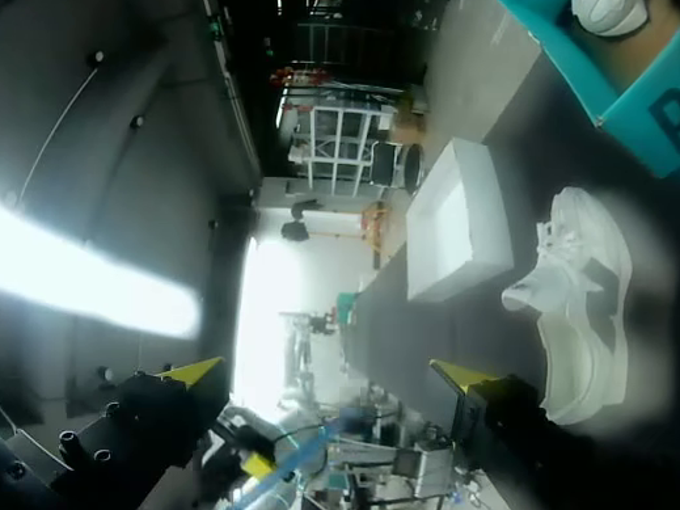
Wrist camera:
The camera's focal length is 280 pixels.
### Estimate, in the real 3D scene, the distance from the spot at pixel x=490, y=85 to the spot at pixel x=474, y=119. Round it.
0.4 meters

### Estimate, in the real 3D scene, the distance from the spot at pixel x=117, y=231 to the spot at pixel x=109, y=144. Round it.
0.9 meters

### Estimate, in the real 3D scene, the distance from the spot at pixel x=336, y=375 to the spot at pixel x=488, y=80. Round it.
4.3 meters

